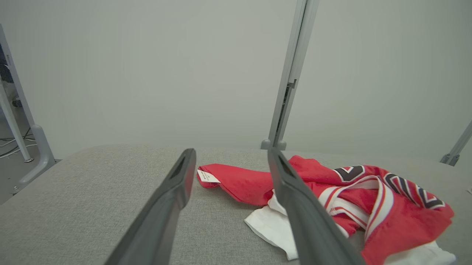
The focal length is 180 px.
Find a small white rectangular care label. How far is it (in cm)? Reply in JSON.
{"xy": [207, 177], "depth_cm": 26.7}
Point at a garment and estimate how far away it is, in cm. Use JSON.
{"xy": [374, 201], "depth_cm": 23.7}
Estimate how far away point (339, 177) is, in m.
0.25
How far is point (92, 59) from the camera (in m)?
0.60
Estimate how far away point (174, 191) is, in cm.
7.6
